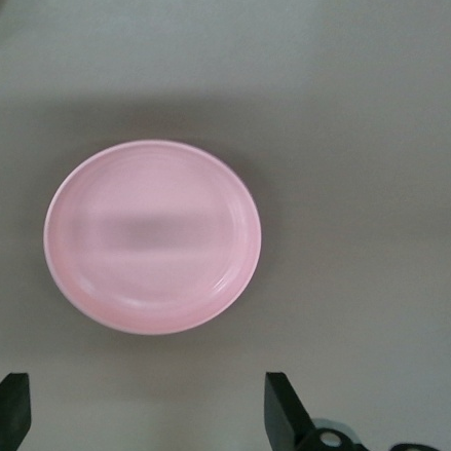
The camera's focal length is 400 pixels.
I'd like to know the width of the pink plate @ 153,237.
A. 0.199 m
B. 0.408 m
A.
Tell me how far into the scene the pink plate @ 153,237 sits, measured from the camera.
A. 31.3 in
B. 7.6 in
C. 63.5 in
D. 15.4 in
D.
